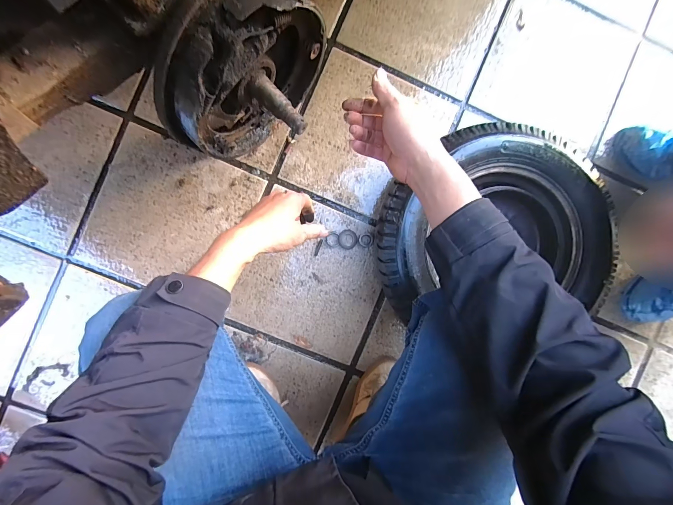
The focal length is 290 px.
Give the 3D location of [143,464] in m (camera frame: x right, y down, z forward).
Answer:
(-0.161, 0.177, 0.244)

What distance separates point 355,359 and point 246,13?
0.627 metres

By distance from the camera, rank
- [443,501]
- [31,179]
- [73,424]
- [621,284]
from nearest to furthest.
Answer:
1. [73,424]
2. [31,179]
3. [443,501]
4. [621,284]

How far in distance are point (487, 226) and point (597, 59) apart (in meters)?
0.781

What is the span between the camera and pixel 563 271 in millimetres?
617

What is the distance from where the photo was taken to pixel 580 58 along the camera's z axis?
70.4 centimetres

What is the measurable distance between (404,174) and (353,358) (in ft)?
1.564

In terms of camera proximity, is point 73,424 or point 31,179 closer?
point 73,424

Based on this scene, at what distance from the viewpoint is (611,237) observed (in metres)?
0.608

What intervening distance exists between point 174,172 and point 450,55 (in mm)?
669

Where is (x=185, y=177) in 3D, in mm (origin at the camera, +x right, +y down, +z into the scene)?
(-326, -163, 631)

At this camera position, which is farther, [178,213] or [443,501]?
[178,213]

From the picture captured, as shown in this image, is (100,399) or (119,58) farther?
(119,58)

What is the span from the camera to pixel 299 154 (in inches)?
25.49

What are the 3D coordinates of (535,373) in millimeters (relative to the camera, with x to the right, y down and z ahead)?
(166, 101, 244)

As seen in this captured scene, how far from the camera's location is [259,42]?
303mm

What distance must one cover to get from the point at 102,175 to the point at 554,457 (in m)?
0.824

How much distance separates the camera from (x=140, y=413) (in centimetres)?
24.4

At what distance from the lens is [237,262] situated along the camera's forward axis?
1.066ft

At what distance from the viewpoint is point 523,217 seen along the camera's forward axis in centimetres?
65.6

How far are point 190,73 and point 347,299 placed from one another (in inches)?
19.77

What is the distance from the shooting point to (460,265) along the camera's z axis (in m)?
0.281

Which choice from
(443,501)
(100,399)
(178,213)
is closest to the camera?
(100,399)
